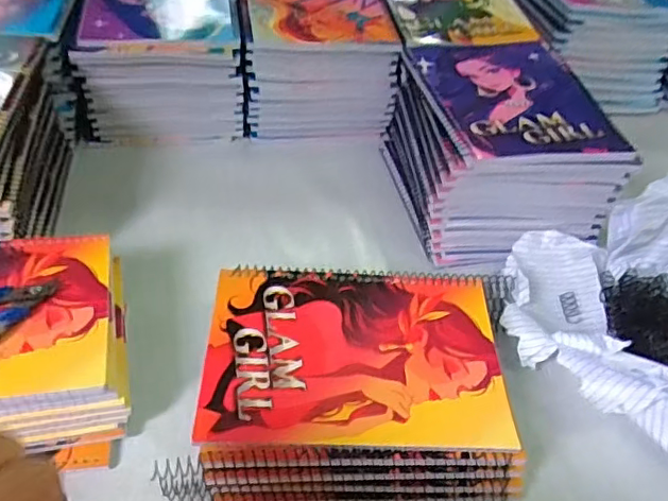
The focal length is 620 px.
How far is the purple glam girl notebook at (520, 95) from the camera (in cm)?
55.2
